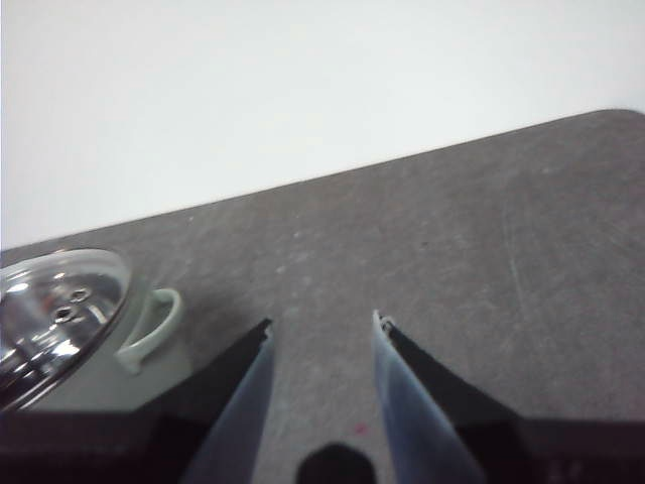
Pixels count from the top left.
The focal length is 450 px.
Left or right of the gripper: the lid? Left
Say how far the tool tip is from the pot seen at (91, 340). 10.0 inches
What is the depth gap between the gripper fingertips and the lid, along the approach direction only? 10.5 inches
